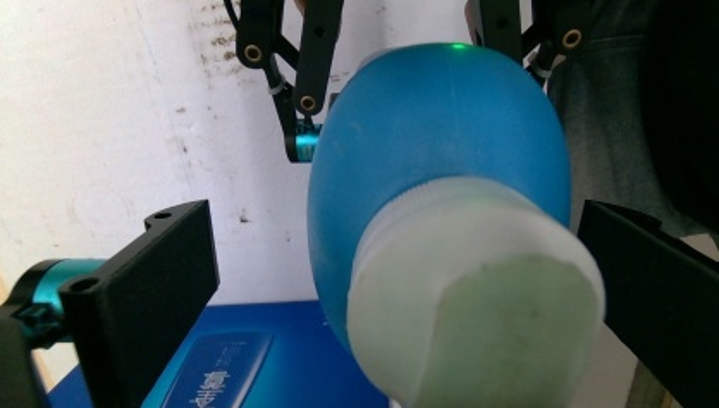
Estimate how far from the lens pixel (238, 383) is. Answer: 26.6 centimeters.
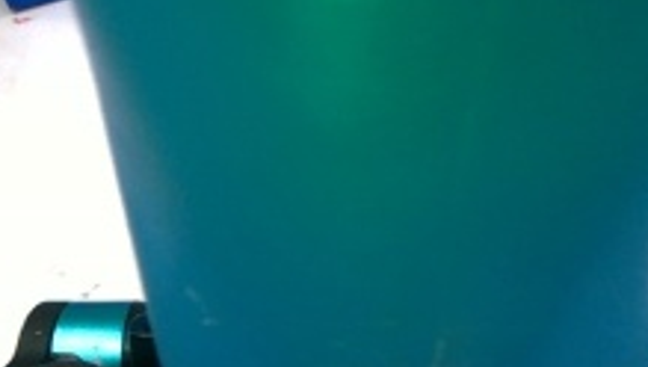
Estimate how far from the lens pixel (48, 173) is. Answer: 26.2 centimeters.
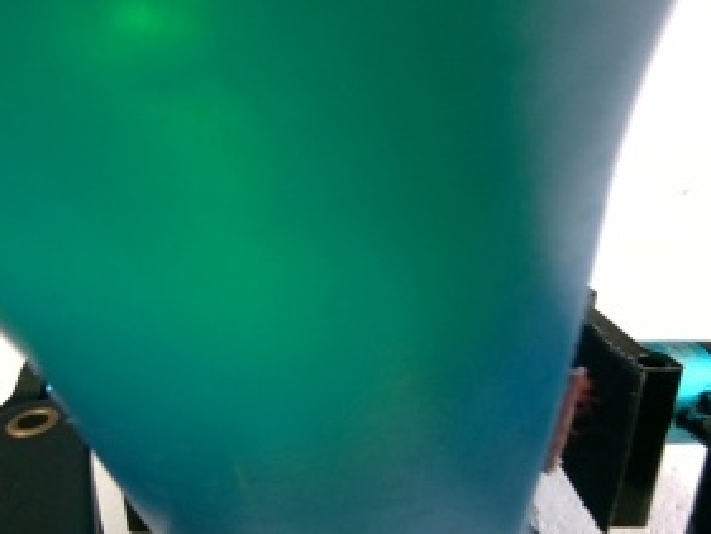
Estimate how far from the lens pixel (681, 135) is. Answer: 24.5 centimeters.
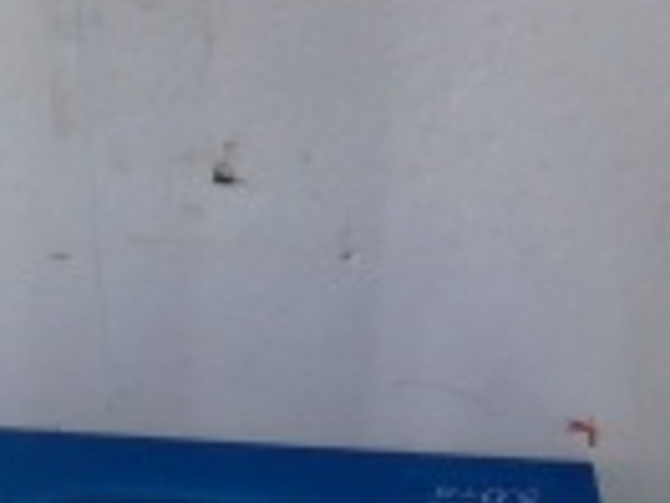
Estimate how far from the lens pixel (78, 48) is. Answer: 33.0 centimeters.
